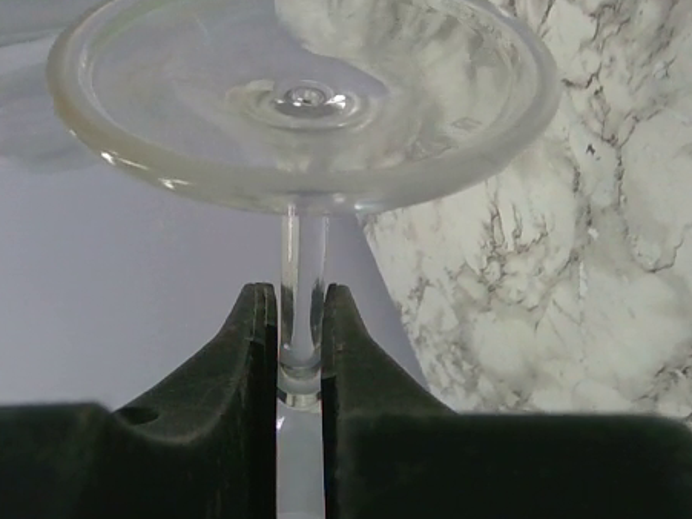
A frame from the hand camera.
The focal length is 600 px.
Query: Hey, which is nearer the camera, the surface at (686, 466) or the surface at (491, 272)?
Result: The surface at (686, 466).
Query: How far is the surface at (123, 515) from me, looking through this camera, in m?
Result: 0.043 m.
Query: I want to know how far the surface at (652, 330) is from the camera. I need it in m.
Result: 0.296 m.
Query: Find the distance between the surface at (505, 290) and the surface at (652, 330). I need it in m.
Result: 0.152 m.
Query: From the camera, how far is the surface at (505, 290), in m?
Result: 0.443 m.
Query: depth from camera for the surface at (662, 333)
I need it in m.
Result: 0.290 m.
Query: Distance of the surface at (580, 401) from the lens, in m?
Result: 0.393 m.
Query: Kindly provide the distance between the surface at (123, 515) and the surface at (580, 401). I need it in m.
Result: 0.394 m.
